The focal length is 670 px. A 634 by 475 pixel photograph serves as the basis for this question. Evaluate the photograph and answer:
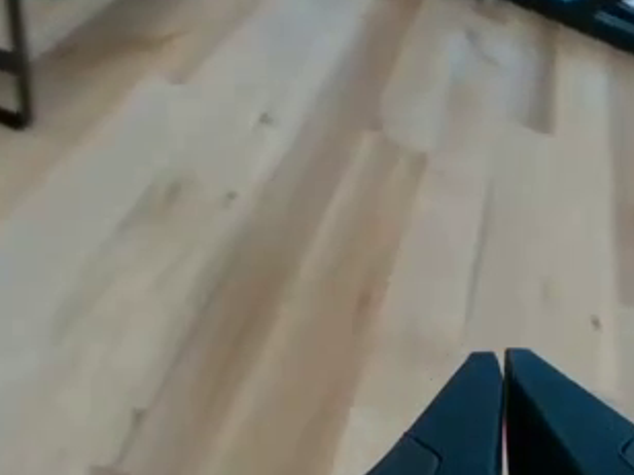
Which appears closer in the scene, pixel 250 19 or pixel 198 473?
pixel 198 473

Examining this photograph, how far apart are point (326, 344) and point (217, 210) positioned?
3.78 inches

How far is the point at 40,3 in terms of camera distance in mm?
374

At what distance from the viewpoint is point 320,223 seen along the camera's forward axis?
373 mm

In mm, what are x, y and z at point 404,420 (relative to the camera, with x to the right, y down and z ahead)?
(40, 82, 295)

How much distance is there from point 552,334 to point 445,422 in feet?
0.983

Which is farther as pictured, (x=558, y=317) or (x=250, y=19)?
(x=250, y=19)

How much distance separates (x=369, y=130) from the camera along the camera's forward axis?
0.443 meters

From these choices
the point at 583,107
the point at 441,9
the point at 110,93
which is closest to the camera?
the point at 110,93

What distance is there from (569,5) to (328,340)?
0.491 m

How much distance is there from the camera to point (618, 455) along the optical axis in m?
0.063

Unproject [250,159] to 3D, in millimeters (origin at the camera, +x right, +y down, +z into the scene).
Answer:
(-36, -44, 396)

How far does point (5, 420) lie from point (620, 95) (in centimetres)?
53.3

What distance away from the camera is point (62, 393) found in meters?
0.276

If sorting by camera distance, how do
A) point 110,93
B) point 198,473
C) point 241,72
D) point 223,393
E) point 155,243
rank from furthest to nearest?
1. point 241,72
2. point 110,93
3. point 155,243
4. point 223,393
5. point 198,473

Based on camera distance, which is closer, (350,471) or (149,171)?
(350,471)

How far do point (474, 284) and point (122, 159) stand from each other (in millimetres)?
199

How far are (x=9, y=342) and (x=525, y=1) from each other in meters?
0.562

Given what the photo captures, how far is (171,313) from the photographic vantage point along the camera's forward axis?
1.024 feet

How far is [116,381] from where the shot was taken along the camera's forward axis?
0.283m

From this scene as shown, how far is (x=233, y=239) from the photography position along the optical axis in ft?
1.151

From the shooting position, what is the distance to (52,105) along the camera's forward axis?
1.282ft

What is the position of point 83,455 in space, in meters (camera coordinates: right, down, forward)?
(-0.084, 0.080, 0.260)
